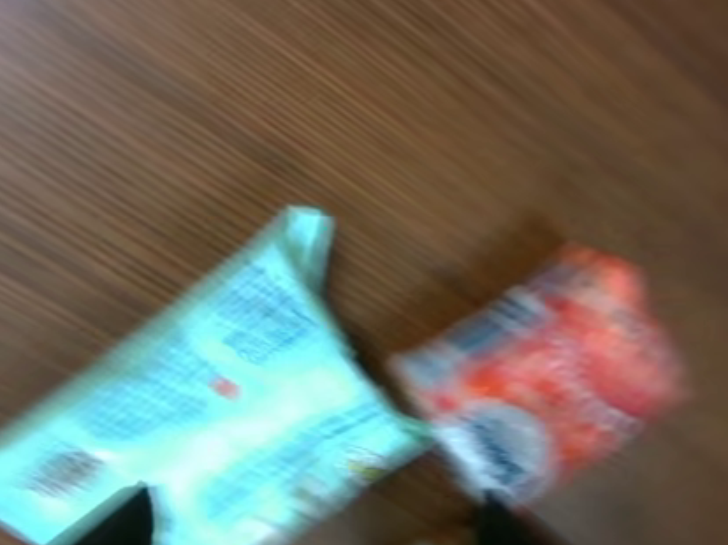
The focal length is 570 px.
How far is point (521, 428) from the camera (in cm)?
16.8
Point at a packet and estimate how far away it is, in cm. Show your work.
Location: (540, 384)
Opposite edges: (500, 299), (601, 455)
Apparent size = sqrt((601 - 500)^2 + (455 - 299)^2) = 186 px
Actual size ≈ 5.7 cm
Distance = focal length * actual size / apparent size = 570 * 5.7 / 186 = 17.5 cm
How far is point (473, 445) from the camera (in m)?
0.17
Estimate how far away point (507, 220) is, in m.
0.19
